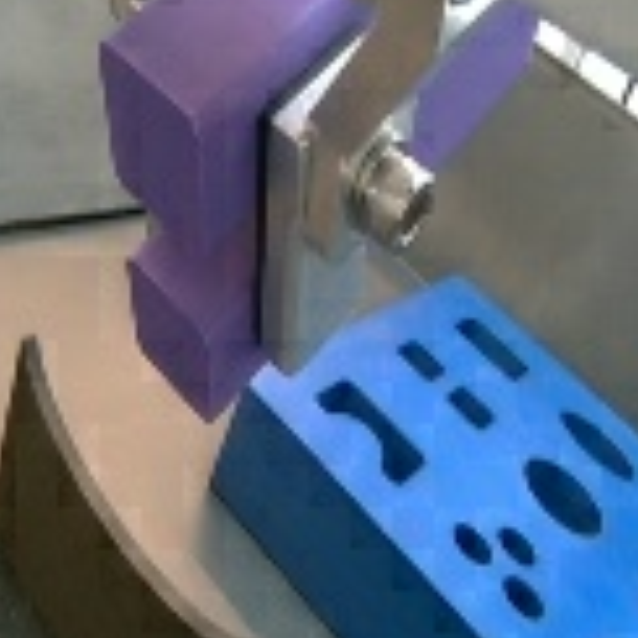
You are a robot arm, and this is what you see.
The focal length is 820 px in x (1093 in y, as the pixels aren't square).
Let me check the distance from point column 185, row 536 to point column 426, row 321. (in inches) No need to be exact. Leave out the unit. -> 7
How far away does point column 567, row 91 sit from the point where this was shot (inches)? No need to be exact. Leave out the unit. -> 24
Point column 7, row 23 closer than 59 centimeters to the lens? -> yes
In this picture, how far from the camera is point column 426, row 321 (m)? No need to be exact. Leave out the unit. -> 0.49
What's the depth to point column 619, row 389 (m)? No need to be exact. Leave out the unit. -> 0.59
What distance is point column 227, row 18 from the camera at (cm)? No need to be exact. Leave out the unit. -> 13
